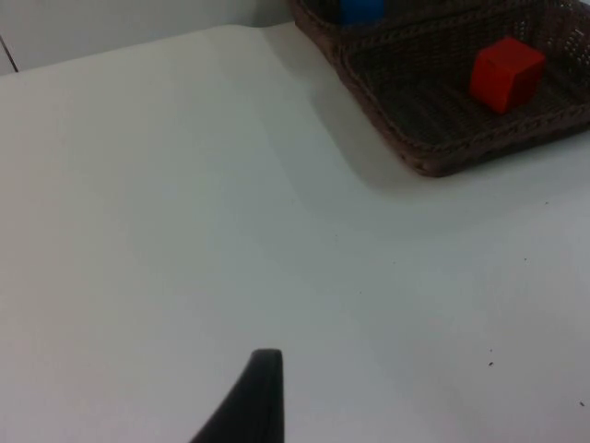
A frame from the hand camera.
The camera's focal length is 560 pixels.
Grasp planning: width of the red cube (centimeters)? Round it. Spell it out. Seven centimetres.
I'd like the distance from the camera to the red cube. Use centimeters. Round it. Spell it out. Fifty-six centimetres.
